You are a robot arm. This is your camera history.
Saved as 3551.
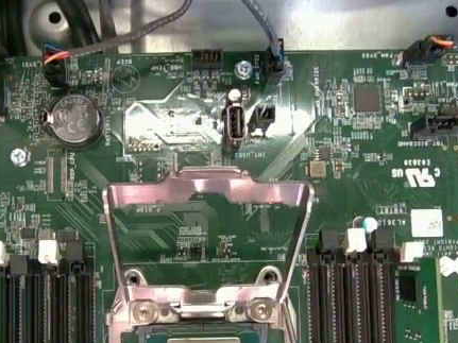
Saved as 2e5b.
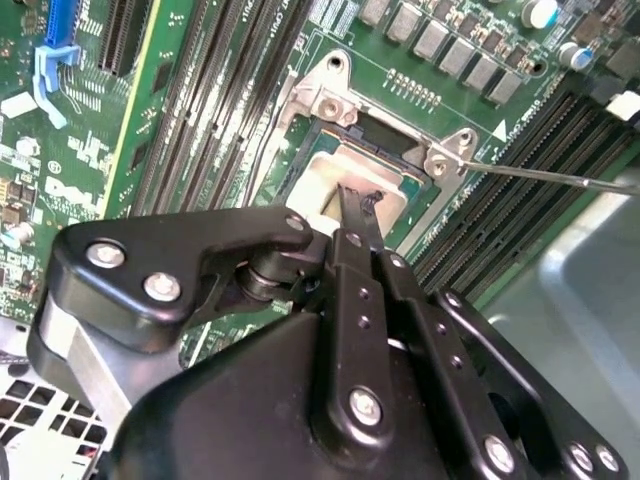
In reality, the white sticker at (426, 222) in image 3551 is 0.5 inches wide.
